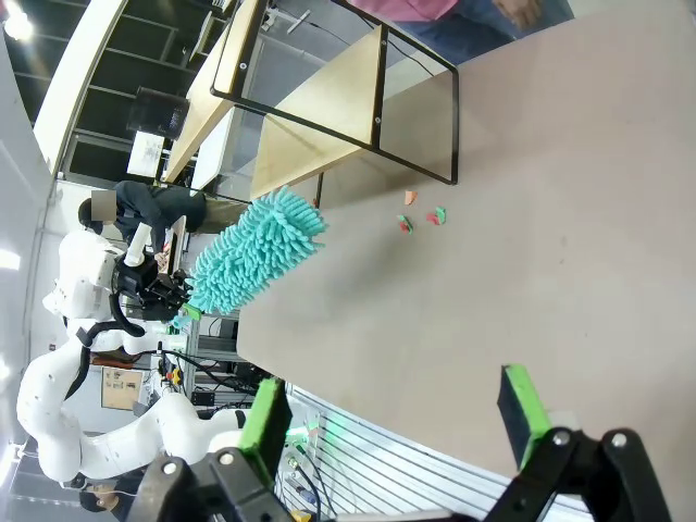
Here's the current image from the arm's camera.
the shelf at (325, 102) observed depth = 55.8 centimetres
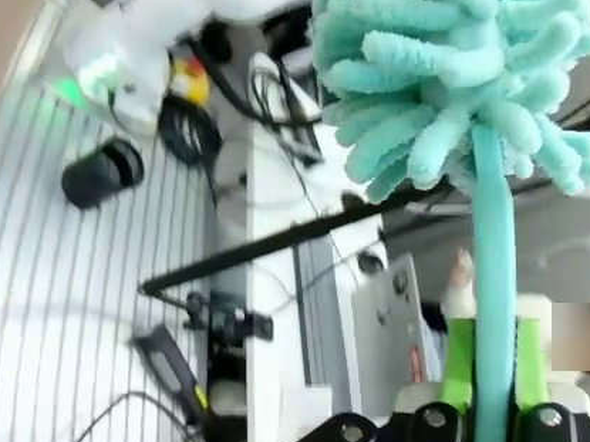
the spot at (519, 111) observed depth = 12.6 centimetres
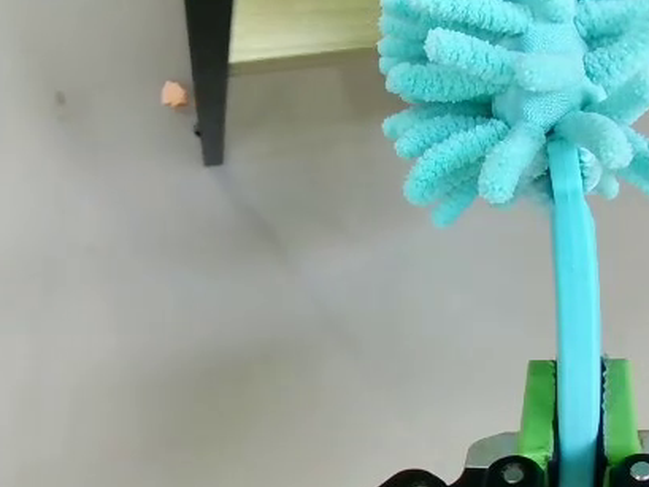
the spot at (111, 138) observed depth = 32.4 centimetres
